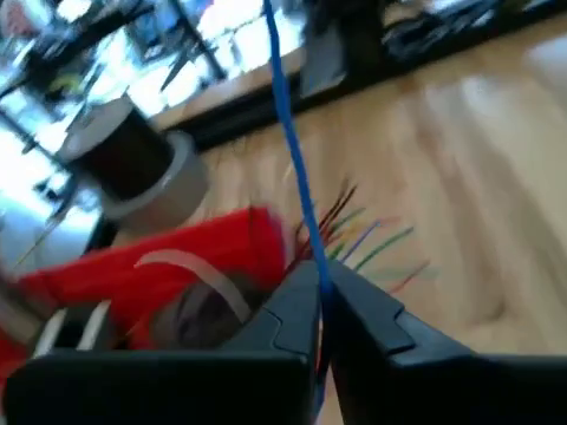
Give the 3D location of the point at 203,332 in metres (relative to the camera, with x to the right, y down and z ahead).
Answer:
(-0.052, 0.078, 0.247)

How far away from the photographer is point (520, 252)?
25.1 centimetres

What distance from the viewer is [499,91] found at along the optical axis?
34.7 centimetres

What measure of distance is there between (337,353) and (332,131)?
35.8 cm

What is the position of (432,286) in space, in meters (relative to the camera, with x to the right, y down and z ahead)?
(0.102, 0.051, 0.263)

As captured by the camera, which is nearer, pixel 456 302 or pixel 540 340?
pixel 540 340

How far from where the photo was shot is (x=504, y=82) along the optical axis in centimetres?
35.1

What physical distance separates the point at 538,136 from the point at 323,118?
21.4 centimetres

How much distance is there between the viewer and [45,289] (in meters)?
0.315

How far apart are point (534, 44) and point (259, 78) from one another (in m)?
0.330

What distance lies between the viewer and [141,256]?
0.276 m

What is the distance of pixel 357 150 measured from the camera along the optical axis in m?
0.384

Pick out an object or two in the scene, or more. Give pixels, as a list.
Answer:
- blue cord (317, 241)

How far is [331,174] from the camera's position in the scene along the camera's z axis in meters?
0.378

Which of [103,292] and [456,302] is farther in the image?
[103,292]

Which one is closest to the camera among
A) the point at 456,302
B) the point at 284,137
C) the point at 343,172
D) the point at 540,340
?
the point at 540,340

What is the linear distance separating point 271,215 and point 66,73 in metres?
3.072

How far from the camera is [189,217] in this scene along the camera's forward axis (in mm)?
432
